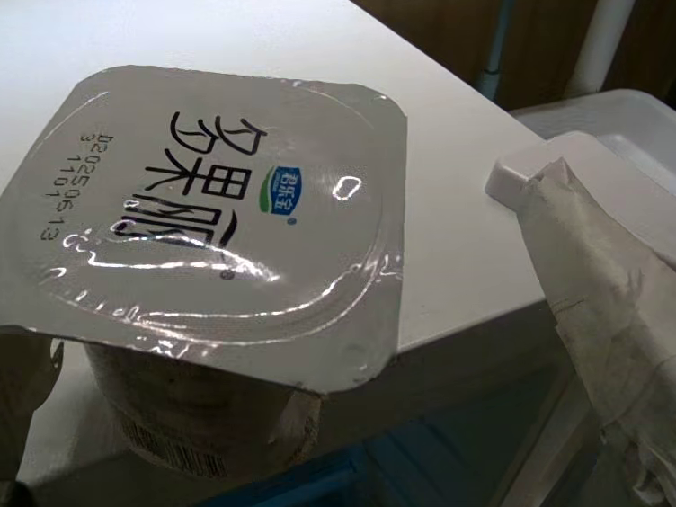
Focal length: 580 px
Operator: What's the distance from my viewpoint to pixel x=437, y=398? In centimeters, please. Just the number.
Robot: 16.8
Operator: In this picture, how far from the camera is pixel x=506, y=209? In centimeters, please. Just the number.
Robot: 18.7
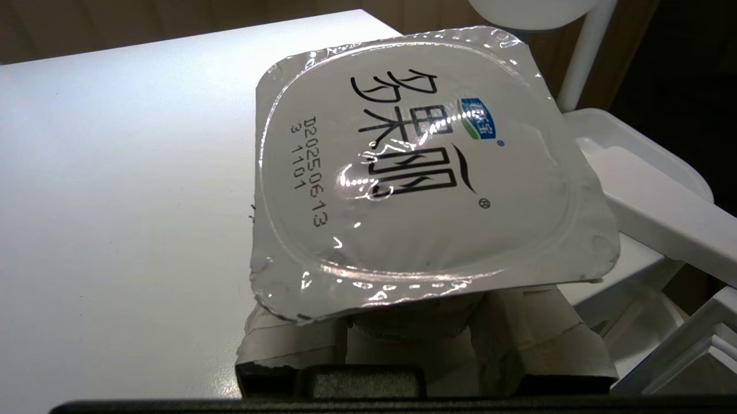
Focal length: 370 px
Operator: What's the distance from my viewpoint to pixel x=649, y=248? In centimeters, please. Just the number.
Robot: 13.2
Operator: In this picture, how far from the camera is pixel x=717, y=336? In centimeters, please. Just the number.
Robot: 11.3
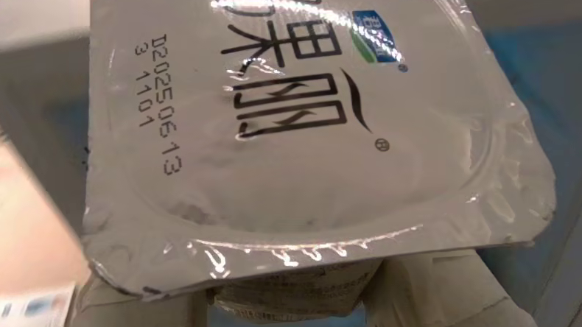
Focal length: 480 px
Operator: What's the distance from my viewpoint to pixel x=32, y=238? In centimeters, please. Just the number.
Robot: 74.0
Operator: In this picture, how far from the camera is pixel x=36, y=214? In centimeters, please. Just the number.
Robot: 77.8
